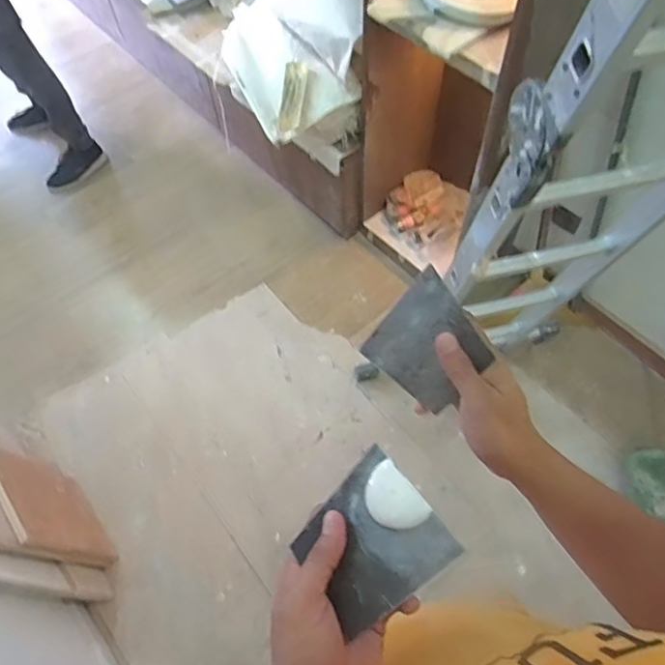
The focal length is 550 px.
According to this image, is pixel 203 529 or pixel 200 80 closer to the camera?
pixel 203 529

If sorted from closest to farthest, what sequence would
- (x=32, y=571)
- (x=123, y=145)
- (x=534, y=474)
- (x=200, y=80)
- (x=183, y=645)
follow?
(x=534, y=474), (x=32, y=571), (x=183, y=645), (x=200, y=80), (x=123, y=145)

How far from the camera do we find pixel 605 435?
5.127 feet

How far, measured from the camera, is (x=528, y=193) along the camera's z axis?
28.19 inches

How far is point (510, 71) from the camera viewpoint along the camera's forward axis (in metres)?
1.163

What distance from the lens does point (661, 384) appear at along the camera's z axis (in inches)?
64.76

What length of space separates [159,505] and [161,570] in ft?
0.574

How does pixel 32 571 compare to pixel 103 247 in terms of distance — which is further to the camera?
pixel 103 247

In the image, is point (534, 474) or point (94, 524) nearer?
point (534, 474)

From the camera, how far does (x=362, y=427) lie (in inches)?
63.31

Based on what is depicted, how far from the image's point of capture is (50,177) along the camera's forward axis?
7.489ft

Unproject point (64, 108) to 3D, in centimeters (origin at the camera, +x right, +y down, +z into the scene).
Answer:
(-98.0, -81.7, 206.4)

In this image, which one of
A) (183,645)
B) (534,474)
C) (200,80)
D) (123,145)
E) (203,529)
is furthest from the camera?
(123,145)

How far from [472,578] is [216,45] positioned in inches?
74.99

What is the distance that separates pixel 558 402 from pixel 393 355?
128.6 cm

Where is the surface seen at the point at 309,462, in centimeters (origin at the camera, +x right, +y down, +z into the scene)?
(-6.6, 38.3, 159.5)

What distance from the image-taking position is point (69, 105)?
6.732ft

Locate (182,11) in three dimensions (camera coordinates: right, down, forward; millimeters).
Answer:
(-602, -1290, 2266)

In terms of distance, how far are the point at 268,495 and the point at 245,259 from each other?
921mm

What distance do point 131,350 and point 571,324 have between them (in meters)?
1.442

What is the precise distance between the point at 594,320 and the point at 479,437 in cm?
146.5

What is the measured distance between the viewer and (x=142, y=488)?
155.6 cm

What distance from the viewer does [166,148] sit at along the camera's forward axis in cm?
227.0
